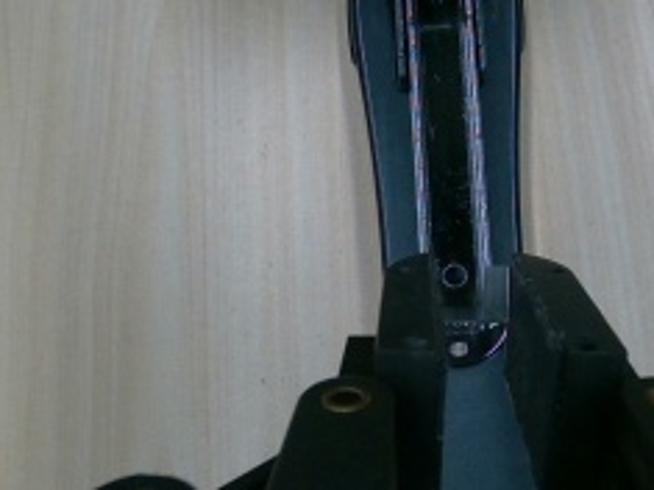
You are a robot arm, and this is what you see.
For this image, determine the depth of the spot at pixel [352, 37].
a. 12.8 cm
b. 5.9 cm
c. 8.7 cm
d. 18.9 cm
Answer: d
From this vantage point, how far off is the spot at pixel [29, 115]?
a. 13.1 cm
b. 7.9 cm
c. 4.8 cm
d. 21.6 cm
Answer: d
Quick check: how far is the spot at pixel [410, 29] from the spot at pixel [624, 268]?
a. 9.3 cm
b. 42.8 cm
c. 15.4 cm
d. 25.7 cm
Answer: a
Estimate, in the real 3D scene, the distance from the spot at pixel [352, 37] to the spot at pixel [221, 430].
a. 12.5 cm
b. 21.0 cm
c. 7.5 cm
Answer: a
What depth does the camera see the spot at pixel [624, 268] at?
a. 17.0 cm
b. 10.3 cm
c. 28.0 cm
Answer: a
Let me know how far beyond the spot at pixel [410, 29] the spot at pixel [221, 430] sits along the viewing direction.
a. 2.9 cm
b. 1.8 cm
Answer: a
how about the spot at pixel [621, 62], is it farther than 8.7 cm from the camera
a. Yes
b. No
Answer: a
